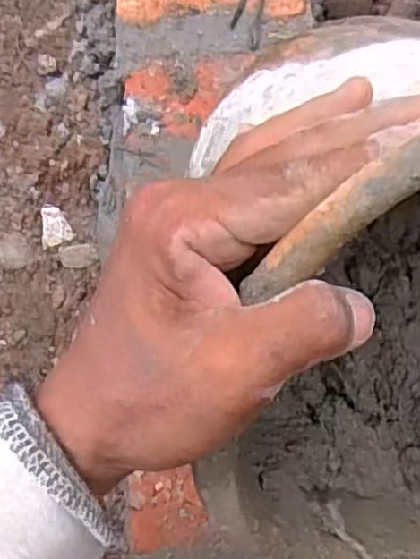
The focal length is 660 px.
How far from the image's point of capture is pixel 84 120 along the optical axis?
1.894 feet

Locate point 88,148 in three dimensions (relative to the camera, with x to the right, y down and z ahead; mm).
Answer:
(-99, -106, 542)

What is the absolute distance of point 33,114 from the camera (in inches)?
23.14

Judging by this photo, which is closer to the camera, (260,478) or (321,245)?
(321,245)

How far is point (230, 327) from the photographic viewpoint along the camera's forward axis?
187 mm

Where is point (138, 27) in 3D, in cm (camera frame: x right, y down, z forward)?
(-5.4, -19.1, 50.5)

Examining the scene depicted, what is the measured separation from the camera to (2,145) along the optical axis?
58.0cm

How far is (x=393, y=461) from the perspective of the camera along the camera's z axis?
1.193 feet

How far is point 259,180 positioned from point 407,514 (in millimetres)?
253

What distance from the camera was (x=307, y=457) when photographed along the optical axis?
0.33m

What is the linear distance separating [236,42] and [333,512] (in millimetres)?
349

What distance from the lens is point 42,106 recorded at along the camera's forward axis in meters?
0.59

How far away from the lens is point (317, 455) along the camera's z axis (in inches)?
13.22

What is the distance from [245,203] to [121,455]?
0.09m

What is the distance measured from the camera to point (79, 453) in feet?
0.66

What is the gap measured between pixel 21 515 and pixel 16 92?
47.3 centimetres

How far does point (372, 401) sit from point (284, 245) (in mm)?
208

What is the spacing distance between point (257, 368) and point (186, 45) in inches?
15.10

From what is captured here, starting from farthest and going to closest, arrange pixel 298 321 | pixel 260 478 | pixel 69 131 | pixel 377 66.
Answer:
pixel 69 131
pixel 260 478
pixel 377 66
pixel 298 321

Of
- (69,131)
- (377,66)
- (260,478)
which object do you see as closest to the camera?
(377,66)

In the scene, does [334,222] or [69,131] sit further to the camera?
[69,131]

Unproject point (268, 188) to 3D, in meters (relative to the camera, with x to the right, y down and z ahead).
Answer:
(0.017, -0.026, 0.189)

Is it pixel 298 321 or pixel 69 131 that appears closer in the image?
pixel 298 321
